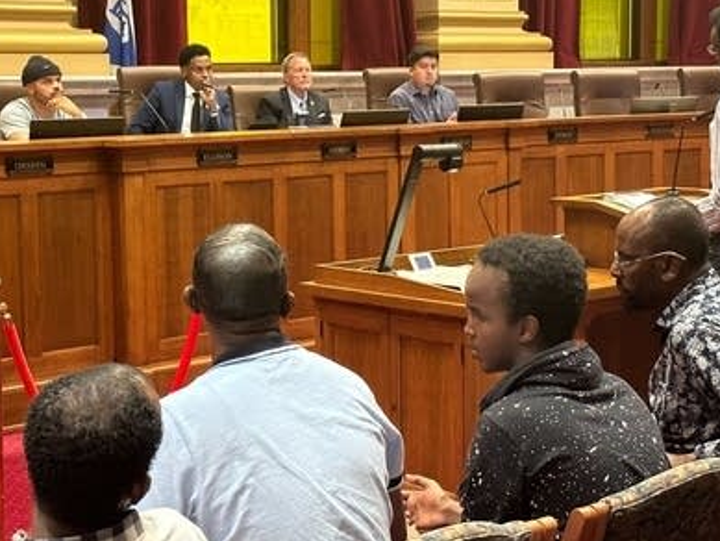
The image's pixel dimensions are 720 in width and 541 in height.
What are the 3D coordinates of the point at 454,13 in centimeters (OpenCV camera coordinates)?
(65, -177, 987)

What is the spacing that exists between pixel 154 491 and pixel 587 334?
7.04 feet

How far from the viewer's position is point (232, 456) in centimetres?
201

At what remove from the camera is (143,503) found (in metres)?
2.03

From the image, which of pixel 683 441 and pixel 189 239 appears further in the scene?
pixel 189 239

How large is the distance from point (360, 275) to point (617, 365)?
0.82m

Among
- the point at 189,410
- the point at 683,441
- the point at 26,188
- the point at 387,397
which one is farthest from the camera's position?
the point at 26,188

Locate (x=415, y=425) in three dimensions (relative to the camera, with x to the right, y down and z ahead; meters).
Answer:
(0.14, 0.40, 3.74)

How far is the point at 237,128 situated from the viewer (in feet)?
25.2

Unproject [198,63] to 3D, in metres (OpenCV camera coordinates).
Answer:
(-0.81, -1.04, 7.17)

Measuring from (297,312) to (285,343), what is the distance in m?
3.70

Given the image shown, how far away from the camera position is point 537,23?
10.5 m

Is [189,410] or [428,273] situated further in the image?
[428,273]

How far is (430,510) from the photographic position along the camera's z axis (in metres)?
2.51

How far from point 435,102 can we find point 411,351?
5009 mm

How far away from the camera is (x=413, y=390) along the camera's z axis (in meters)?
3.73

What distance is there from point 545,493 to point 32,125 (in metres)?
3.58

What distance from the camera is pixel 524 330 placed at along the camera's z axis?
2.35 m

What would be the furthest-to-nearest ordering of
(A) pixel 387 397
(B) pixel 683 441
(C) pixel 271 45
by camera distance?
(C) pixel 271 45, (A) pixel 387 397, (B) pixel 683 441

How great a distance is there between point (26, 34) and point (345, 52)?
96.2 inches

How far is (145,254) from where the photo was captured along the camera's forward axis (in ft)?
17.7

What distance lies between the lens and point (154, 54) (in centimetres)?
841

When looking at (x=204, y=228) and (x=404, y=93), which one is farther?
(x=404, y=93)
